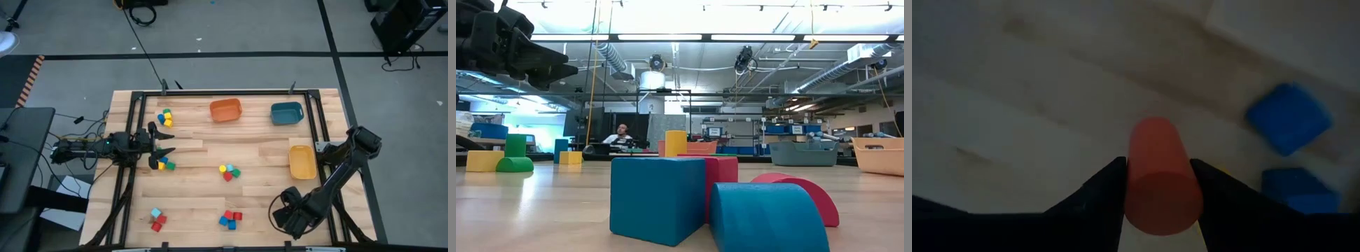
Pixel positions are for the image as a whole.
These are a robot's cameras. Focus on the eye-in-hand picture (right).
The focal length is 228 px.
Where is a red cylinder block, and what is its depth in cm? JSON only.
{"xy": [1159, 177], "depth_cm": 8.5}
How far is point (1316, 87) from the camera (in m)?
0.147
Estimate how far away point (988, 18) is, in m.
0.140
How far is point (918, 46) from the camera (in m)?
0.148
